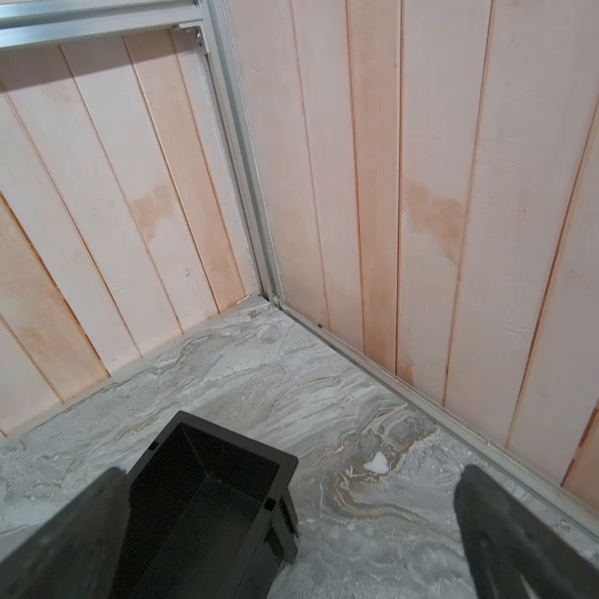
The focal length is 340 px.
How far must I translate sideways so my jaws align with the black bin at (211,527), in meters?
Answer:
left by 0.081 meters
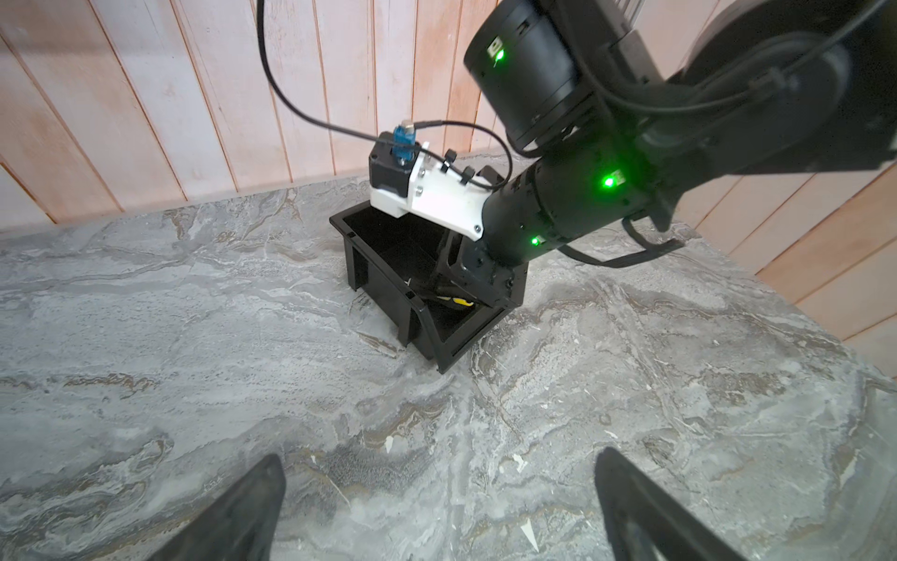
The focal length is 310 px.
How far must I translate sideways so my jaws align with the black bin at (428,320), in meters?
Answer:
left by 0.011 meters
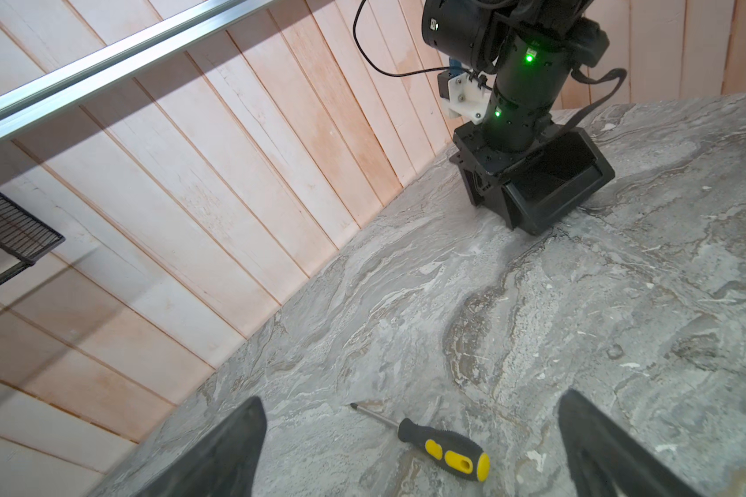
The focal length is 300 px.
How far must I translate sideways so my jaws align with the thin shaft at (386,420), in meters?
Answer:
left by 0.026 meters
